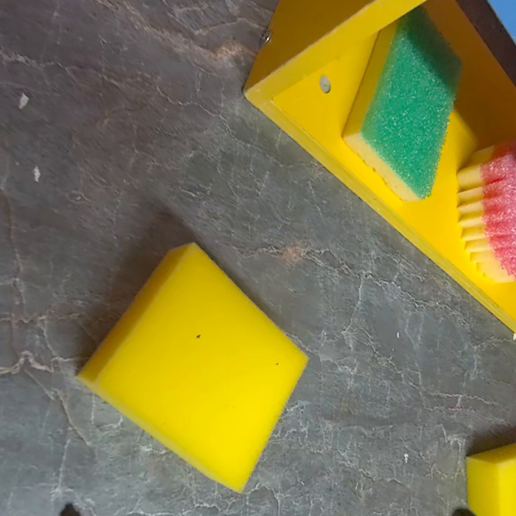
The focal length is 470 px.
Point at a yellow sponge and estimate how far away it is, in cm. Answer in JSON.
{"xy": [195, 364], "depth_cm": 20.3}
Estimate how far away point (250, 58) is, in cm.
27.2
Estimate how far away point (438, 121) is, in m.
0.32
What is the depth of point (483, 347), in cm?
40.1
